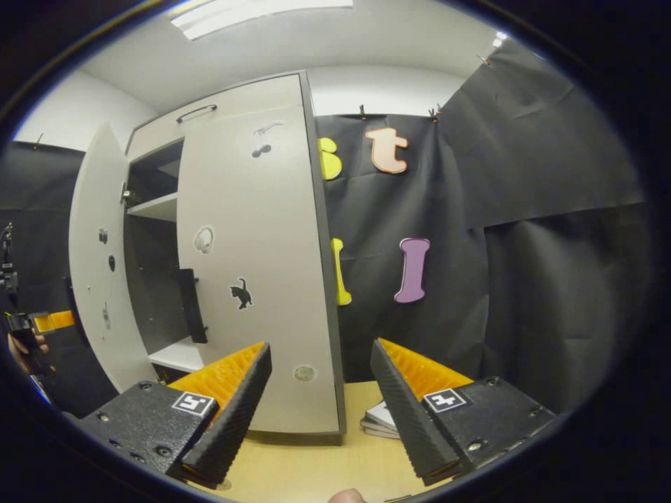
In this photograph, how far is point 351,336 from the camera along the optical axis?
2.843 feet

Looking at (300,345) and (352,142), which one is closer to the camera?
(300,345)

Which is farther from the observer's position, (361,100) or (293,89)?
(361,100)

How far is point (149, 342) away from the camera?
0.379 metres

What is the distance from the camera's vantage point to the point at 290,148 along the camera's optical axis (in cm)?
35.1

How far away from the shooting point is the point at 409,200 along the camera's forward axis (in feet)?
2.844

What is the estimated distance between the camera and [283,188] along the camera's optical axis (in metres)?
0.349

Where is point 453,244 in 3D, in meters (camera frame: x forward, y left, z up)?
(0.837, -0.491, 0.033)

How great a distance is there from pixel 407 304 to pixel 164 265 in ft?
2.936

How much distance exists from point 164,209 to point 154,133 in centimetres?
25.4

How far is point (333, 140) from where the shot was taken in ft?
2.919

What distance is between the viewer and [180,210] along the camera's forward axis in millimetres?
351

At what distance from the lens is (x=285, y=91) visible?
1.188ft

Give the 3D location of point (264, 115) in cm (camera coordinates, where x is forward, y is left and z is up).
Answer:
(35.5, 13.5, 31.3)

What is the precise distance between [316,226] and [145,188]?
52.5 cm

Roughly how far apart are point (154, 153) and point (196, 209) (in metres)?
0.280
